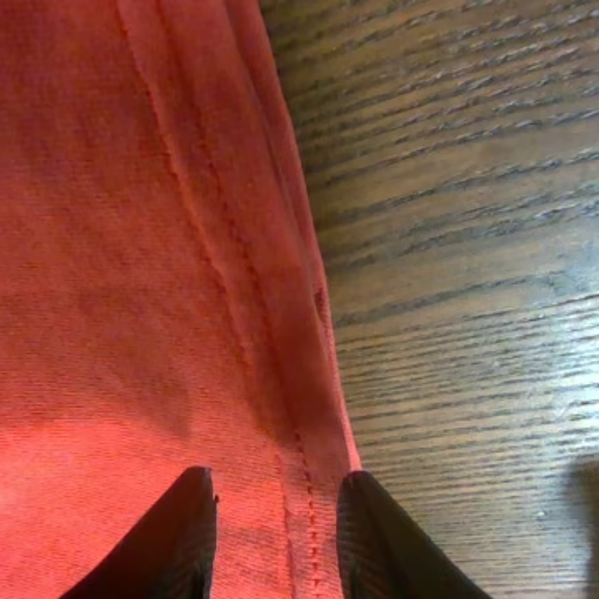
Is it an upward or downward move in the gripper's image to point at the fabric located at (40,331)?
up

Give the along-axis distance from the fingertip plane to the fabric located at (40,331). Report lengths in inches.
about 0.8 inches

My fingers vs the fabric located at (40,331): how far apart, left to right, in inches?
left 1.8 inches

